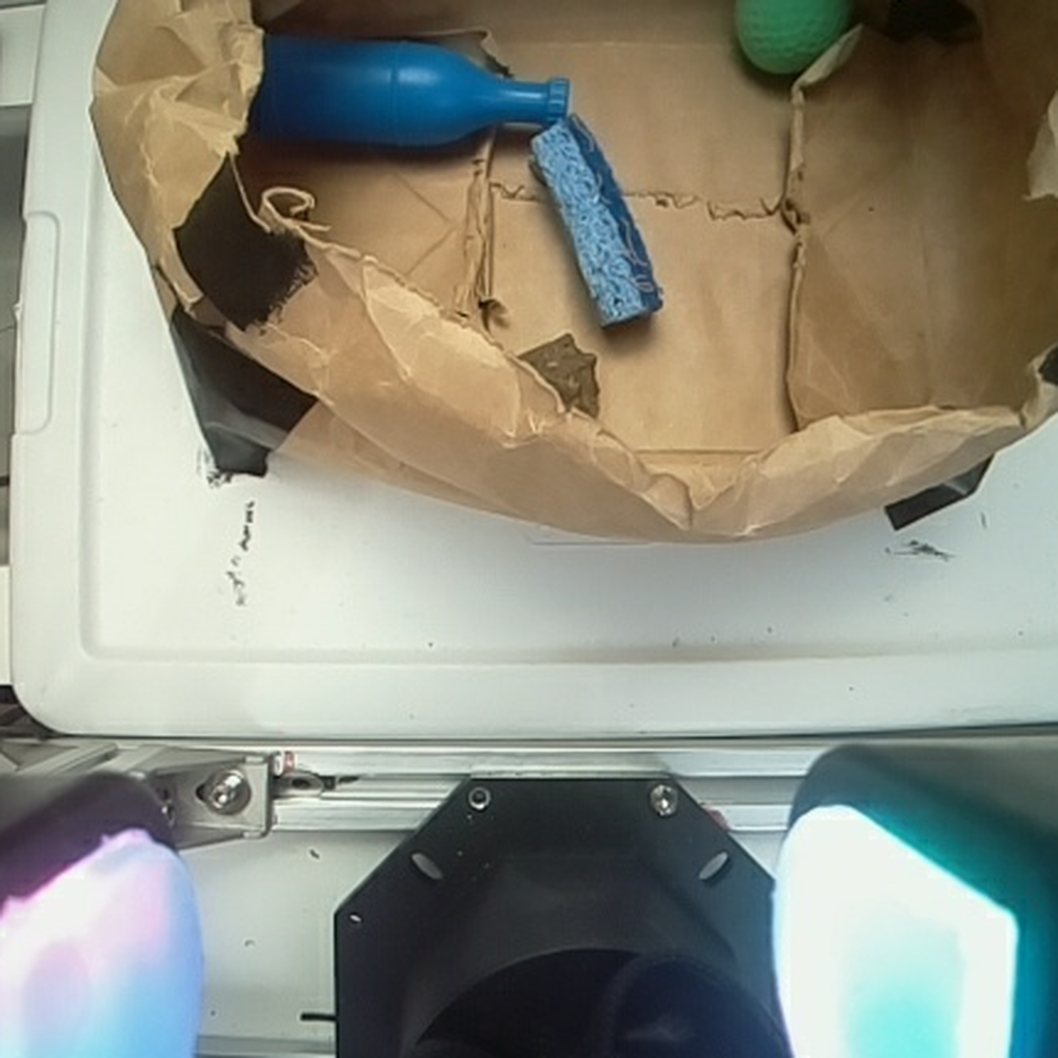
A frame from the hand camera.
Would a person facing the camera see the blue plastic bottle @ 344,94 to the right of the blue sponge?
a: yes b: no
a
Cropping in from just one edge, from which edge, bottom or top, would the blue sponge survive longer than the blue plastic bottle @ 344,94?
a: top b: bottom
a
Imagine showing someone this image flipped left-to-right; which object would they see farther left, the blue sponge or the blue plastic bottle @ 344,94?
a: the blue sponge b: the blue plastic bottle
a
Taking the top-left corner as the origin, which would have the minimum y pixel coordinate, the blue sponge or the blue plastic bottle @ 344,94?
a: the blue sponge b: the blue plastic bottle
b
